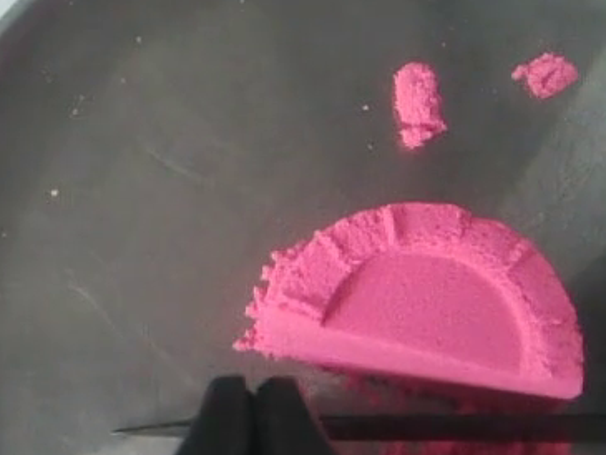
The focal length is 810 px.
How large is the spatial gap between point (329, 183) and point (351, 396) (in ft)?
0.18

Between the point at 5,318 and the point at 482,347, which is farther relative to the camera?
the point at 5,318

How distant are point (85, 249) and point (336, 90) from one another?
0.08 m

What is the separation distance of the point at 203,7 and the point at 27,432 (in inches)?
4.73

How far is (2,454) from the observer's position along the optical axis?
19.7cm

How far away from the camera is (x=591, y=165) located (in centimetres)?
22.0

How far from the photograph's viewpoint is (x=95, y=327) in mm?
203

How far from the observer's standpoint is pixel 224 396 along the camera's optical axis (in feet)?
0.35

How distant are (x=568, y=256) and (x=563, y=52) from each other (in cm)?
5.6

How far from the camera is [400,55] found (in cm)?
22.3

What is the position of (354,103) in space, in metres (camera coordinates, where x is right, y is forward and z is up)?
(0.014, 0.219, 0.033)

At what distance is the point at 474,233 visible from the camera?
0.607ft

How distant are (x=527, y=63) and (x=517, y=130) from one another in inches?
0.75

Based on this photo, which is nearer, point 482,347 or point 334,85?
point 482,347

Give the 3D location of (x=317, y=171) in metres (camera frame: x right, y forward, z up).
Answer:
(0.004, 0.214, 0.015)

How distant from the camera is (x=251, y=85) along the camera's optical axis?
0.718 ft

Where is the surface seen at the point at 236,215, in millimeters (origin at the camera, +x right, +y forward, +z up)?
(-17, 210, 3)

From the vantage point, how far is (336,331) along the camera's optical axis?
175 millimetres

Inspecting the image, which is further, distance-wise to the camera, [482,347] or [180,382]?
[180,382]

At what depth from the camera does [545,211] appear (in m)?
0.22

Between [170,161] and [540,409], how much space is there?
0.356 ft
